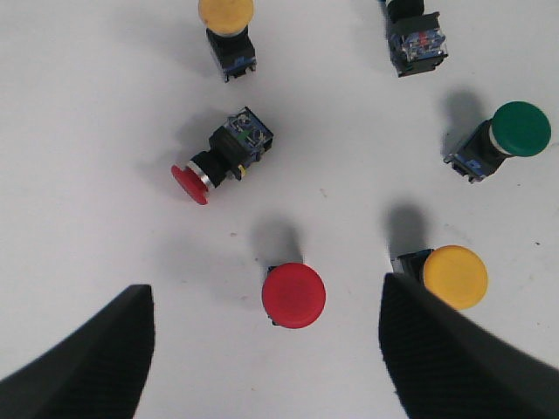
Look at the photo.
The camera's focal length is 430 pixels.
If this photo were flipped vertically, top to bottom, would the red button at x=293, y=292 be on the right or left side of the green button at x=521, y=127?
left

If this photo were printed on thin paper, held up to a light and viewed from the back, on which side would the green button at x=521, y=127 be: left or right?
left

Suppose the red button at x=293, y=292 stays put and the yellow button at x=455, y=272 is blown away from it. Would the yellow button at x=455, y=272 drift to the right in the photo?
yes

